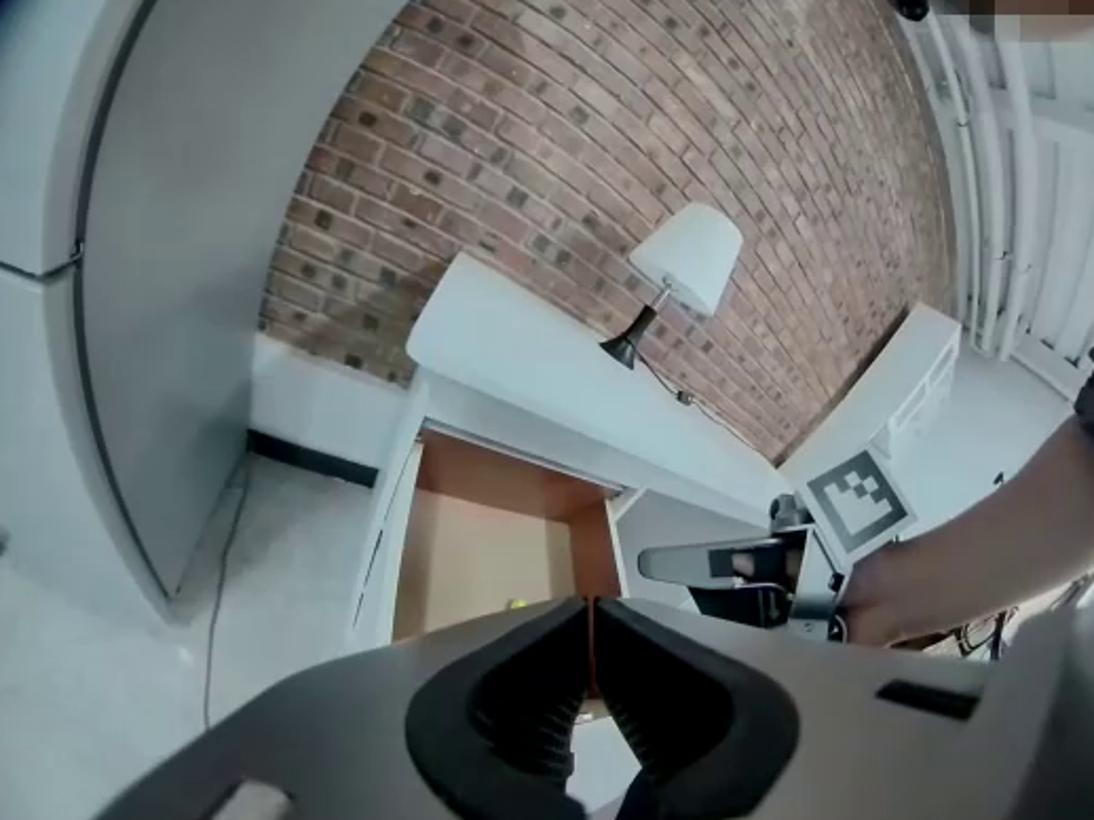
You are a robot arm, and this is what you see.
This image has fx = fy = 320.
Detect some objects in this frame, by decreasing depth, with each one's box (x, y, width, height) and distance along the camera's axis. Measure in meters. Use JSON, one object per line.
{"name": "white table lamp", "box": [602, 203, 141, 165], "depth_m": 0.539}
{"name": "white drawer cabinet", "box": [351, 425, 276, 226], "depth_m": 0.421}

